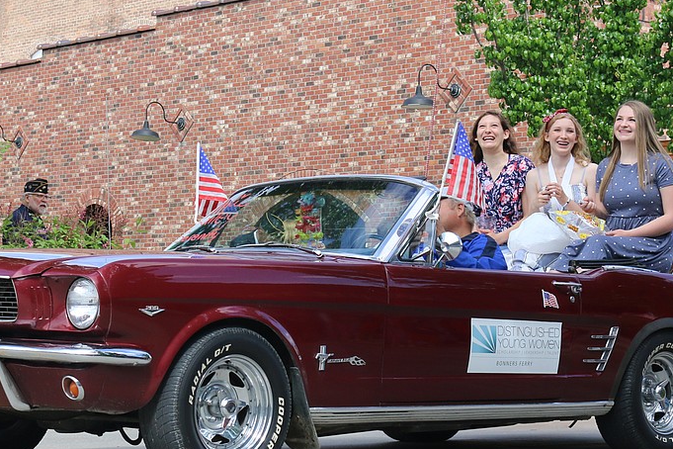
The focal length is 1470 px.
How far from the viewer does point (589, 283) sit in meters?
8.81

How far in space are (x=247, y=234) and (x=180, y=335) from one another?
58.5 inches

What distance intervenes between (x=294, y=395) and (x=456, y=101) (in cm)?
1559

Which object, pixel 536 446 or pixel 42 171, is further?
pixel 42 171

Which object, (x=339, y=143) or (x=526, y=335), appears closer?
(x=526, y=335)

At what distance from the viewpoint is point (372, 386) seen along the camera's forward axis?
7.57 meters

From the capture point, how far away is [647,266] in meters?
9.44

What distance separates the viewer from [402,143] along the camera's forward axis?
23.3 m

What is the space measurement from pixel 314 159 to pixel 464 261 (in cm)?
1645

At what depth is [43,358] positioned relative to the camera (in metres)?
6.55

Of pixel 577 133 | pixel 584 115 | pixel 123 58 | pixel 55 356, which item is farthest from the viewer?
pixel 123 58

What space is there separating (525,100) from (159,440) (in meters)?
12.9

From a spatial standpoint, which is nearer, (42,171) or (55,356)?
(55,356)

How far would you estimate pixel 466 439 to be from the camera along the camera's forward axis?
35.2 feet

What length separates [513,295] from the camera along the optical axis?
8.29m

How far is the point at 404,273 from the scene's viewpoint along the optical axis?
7744 mm

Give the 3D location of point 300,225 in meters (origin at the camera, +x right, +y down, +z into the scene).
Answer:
(-0.20, 0.01, 8.11)

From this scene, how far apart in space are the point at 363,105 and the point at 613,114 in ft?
19.6

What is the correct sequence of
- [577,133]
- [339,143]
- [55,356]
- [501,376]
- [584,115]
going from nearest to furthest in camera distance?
1. [55,356]
2. [501,376]
3. [577,133]
4. [584,115]
5. [339,143]

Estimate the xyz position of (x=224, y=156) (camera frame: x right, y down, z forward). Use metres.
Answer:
(-2.01, -1.22, 26.47)

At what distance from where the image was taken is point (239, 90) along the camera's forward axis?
26271 millimetres

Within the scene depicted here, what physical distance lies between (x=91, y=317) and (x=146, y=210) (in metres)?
21.8

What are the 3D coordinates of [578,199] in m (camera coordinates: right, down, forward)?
(1.60, -0.17, 9.73)
